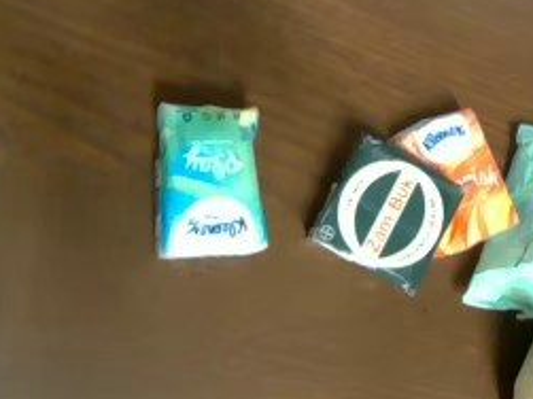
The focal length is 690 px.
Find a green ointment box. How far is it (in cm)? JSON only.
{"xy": [383, 221], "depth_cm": 35.6}
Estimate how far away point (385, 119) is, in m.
0.409
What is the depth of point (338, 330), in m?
0.370
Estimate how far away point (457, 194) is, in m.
0.362
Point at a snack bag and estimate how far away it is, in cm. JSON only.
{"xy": [444, 141], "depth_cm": 38.8}
